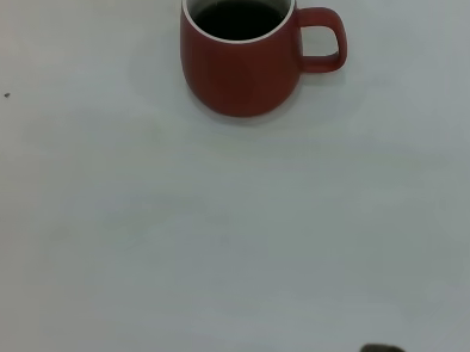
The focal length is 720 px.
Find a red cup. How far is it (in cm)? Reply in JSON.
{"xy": [242, 54], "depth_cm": 50.4}
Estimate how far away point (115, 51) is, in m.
0.613
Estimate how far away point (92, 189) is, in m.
0.550
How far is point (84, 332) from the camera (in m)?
0.496
